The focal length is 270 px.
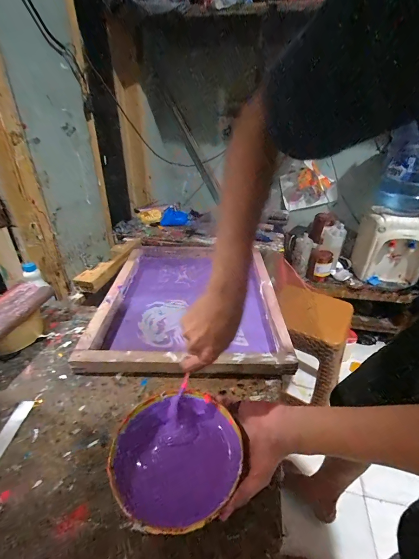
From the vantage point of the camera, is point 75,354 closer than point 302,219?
Yes

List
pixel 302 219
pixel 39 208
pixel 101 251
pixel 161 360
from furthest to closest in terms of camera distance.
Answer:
pixel 302 219 → pixel 101 251 → pixel 39 208 → pixel 161 360

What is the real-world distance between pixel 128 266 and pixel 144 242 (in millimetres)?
239

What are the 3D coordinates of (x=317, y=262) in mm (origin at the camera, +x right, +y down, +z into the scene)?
(528, -85, 1333)

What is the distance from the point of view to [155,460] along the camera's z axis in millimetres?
384

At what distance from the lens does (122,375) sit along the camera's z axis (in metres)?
0.556

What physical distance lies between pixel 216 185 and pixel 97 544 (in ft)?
4.446

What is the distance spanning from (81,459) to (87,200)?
84.6 centimetres

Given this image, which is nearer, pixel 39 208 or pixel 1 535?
pixel 1 535

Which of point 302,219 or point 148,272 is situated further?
point 302,219

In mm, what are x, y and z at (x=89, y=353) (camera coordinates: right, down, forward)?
(-243, 149, 554)

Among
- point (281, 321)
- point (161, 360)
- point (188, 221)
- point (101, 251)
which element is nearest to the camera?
point (161, 360)

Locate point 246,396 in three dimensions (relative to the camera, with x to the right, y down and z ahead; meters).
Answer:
(0.072, 0.225, 0.528)

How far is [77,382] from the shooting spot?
0.542 metres

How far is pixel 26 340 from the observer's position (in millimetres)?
625

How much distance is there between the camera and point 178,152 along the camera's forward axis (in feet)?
4.126

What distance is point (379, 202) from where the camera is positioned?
4.297 feet

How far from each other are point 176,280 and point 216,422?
1.692 feet

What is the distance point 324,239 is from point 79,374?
1.237 metres

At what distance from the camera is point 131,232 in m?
1.187

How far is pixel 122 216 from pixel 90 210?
0.364m

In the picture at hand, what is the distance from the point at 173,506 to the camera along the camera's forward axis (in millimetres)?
351

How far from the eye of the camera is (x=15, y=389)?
523 mm
